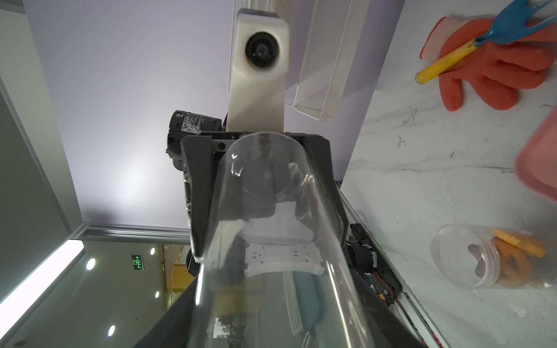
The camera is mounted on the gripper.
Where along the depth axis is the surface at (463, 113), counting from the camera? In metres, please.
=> 0.341 m
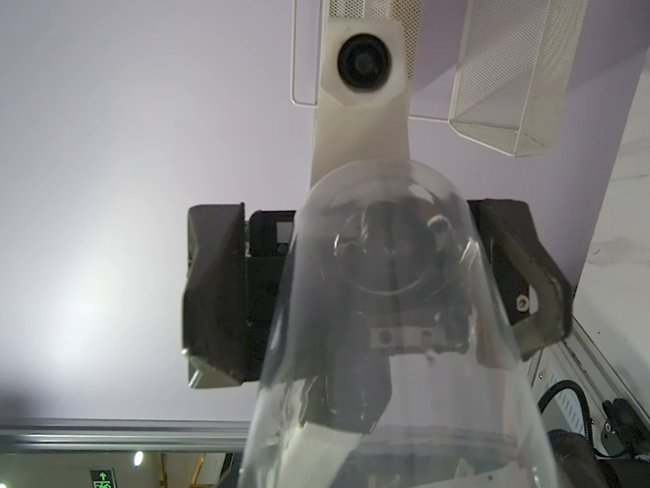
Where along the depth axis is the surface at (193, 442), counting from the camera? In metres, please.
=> 0.827 m
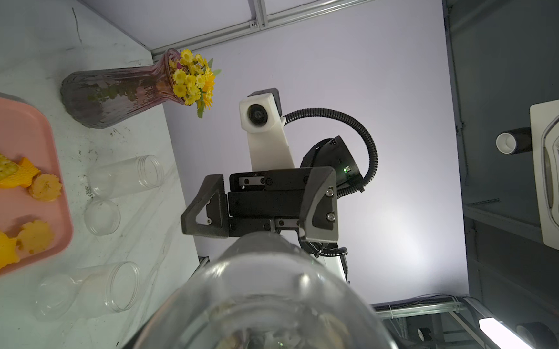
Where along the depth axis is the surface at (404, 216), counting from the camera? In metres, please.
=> 0.795 m
